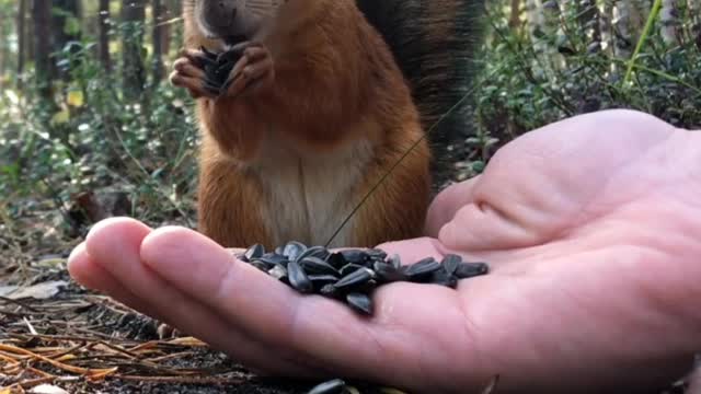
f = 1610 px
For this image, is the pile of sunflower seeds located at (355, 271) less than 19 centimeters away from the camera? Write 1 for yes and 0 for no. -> 0
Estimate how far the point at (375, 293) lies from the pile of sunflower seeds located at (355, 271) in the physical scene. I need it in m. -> 0.012 meters
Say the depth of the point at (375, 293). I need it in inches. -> 18.0 inches
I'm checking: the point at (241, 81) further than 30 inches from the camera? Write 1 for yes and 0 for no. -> 0
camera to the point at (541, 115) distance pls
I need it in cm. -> 67.2 centimeters
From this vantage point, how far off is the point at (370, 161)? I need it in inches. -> 22.8 inches
